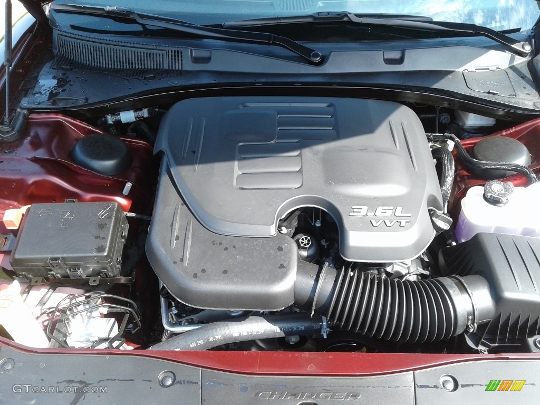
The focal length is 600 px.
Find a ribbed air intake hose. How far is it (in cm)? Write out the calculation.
Position in the image: (394, 302)
Edge pixels: (296, 295), (491, 311)
Size in the image = √((491 − 296)² + (311 − 295)²) = 196 px
True size ≈ 40.6 cm
Distance from the camera = focal length × true size / size in the image = 600 × 40.6 / 196 = 124.3 cm
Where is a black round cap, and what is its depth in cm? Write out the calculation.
Position in the image: (102, 154)
Edge pixels: (72, 149), (132, 159)
Size in the image = √((132 − 72)² + (159 − 149)²) = 61 px
True size ≈ 15.1 cm
Distance from the camera = focal length × true size / size in the image = 600 × 15.1 / 61 = 148.5 cm
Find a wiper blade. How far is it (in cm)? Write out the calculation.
Position in the image: (395, 24)
Edge pixels: (222, 24), (529, 44)
Size in the image = √((529 − 222)² + (44 − 24)²) = 308 px
True size ≈ 79.6 cm
Distance from the camera = focal length × true size / size in the image = 600 × 79.6 / 308 = 155.1 cm
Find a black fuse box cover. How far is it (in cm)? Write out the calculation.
Position in the image: (70, 240)
Edge pixels: (13, 250), (126, 231)
Size in the image = √((126 − 13)² + (250 − 231)²) = 115 px
True size ≈ 25.5 cm
Distance from the camera = focal length × true size / size in the image = 600 × 25.5 / 115 = 133.0 cm
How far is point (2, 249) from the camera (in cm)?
140.7
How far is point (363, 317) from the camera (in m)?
1.251
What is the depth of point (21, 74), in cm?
166.8
